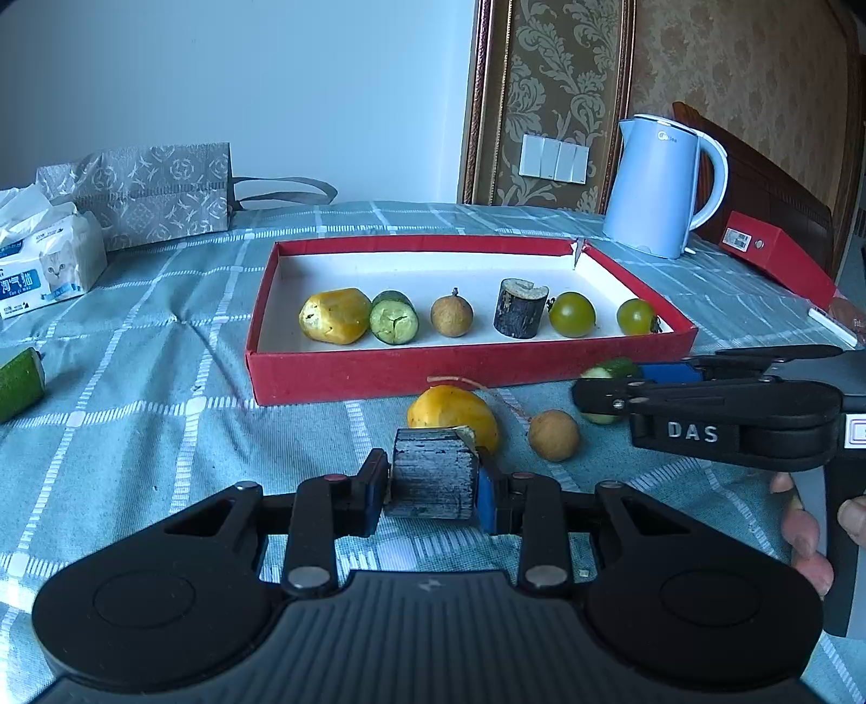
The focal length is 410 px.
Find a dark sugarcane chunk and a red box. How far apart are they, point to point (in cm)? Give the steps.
Dark sugarcane chunk: at (521, 301), depth ≈ 27.6 cm
Red box: at (765, 245), depth ≈ 59.0 cm
Gap across the image ≈ 65.2 cm
Depth gap = 59.0 - 27.6 = 31.4 cm
Straight-line distance = √(gap across the image² + depth gap²) = √(65.2² + 31.4²) = 72.4 cm
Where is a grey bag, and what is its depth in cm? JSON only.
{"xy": [145, 194], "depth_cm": 38.5}
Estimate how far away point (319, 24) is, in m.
0.53
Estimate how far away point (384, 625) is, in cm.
4.9
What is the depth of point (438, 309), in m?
0.27
